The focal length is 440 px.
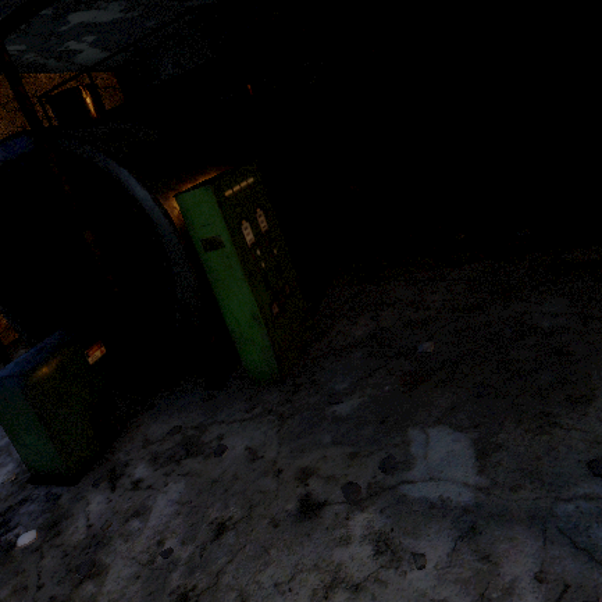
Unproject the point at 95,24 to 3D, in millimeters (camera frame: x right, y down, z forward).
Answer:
(-5526, -7415, 10852)

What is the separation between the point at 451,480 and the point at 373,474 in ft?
1.90

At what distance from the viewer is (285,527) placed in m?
3.51

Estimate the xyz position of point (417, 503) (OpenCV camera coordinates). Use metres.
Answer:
(0.80, 1.42, 3.38)

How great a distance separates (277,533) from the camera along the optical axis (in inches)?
137

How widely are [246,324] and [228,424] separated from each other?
3.62 ft

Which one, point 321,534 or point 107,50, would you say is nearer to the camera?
point 321,534

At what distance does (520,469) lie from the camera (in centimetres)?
340

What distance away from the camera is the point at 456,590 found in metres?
2.80

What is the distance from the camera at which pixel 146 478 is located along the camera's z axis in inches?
177

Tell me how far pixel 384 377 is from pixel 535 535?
2.07 metres

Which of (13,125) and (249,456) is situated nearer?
(249,456)

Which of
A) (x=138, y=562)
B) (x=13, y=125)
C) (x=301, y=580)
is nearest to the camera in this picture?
(x=301, y=580)

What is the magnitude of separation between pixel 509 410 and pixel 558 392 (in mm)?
426

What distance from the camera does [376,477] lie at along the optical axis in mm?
3695

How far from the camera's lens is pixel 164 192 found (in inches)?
188

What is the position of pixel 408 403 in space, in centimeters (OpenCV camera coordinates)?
(97, 94, 437)

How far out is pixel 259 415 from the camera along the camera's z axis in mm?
4910

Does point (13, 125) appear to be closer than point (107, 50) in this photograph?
Yes

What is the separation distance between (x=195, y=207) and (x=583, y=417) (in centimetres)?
383

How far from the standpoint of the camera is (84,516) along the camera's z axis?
14.0ft

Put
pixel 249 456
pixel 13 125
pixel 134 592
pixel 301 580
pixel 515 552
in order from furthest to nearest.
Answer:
pixel 13 125
pixel 249 456
pixel 134 592
pixel 301 580
pixel 515 552

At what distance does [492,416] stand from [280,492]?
6.11 feet
